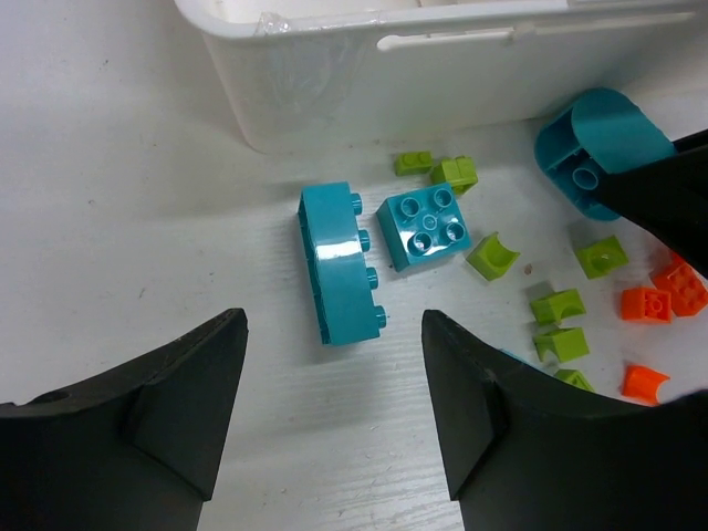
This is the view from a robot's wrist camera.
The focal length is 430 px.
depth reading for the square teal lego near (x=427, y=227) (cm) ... 19.0
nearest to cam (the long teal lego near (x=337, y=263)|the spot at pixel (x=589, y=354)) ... long teal lego near (x=337, y=263)
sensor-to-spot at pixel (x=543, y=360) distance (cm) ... 20.8
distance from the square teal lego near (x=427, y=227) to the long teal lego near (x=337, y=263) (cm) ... 4.7
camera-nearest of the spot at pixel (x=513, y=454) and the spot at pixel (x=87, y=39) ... spot at pixel (x=513, y=454)
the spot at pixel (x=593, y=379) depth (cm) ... 21.0
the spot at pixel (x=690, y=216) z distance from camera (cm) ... 17.0
